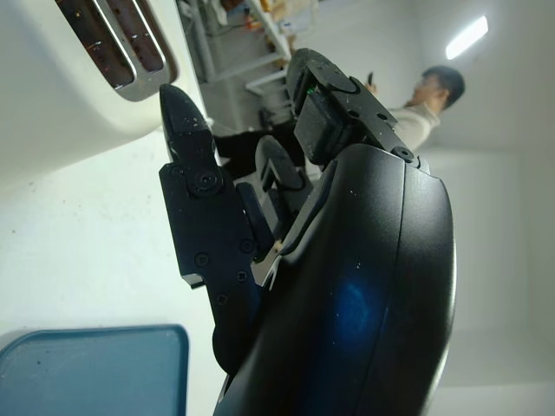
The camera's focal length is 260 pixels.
> Measure how far the spot at pixel (506,354) and the spot at pixel (302,19) are from each other. Answer in m. Answer in JSON.
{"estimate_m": 3.56}
> Measure how far the spot at pixel (470,177) and the spot at pixel (49,339) are from each other. Answer in m. Answer in JSON.
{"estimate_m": 3.10}
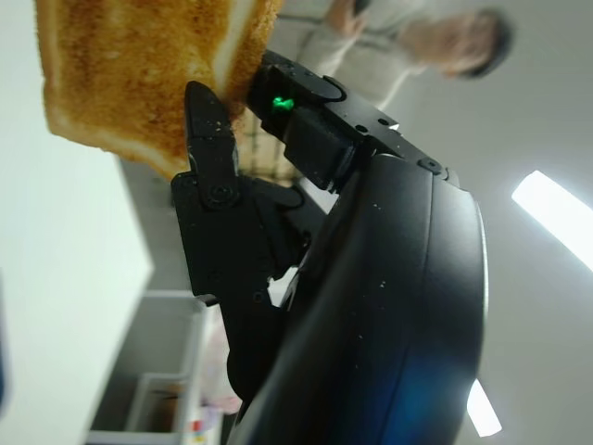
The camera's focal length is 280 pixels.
> Measure how far the spot at pixel (203,230) and the spot at pixel (17,429) are from each other. Answer in m. Answer in JSON.
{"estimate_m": 0.36}
> Measure how far the spot at pixel (558,372) and the spot at pixel (520,83) are from each other. Answer in m. Answer in JSON.
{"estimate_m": 2.01}
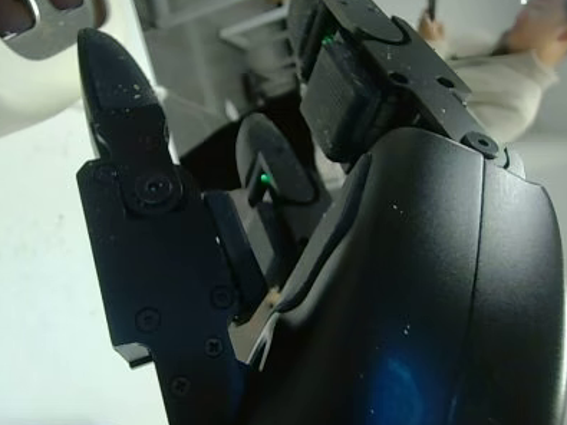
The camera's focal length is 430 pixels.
> Measure how far the spot at pixel (507,13) and the spot at pixel (184,223) are from each other. Answer in m. Answer in JSON.
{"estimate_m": 3.22}
> Measure how far the spot at pixel (203,398) and the spot at pixel (43,197) are from each other. Answer in m. Answer in JSON.
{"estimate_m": 0.34}
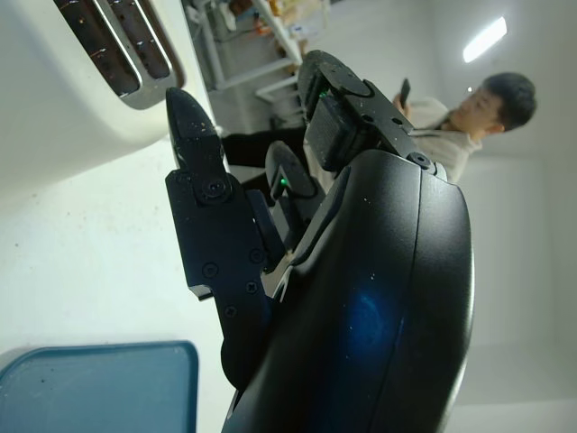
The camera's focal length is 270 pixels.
> Measure how far the spot at pixel (348,32) and the spot at pixel (511,350) are from each other. Answer in m. Answer in JSON.
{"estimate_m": 3.51}
> Measure how far the spot at pixel (418,303) and the spot at pixel (521,379) are from each other. Answer in m. Answer in JSON.
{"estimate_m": 3.70}
